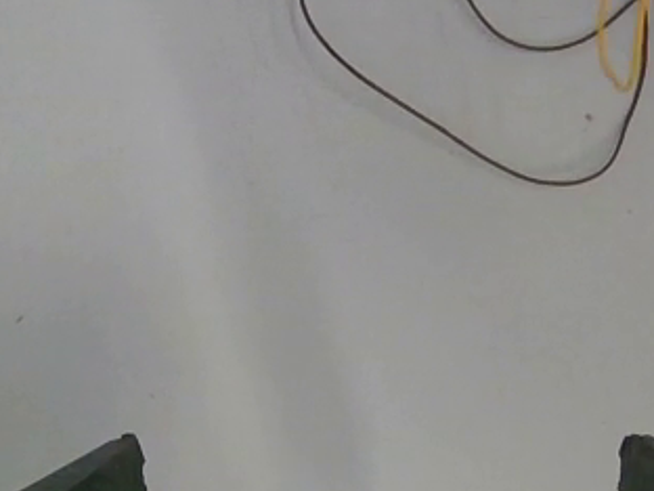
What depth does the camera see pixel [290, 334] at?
0.328 m
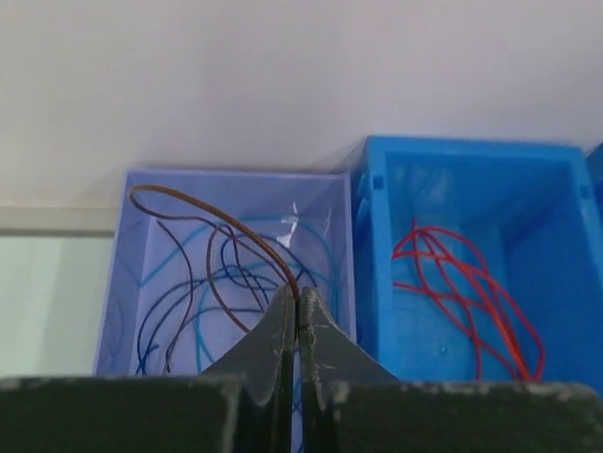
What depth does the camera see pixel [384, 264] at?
0.276 m
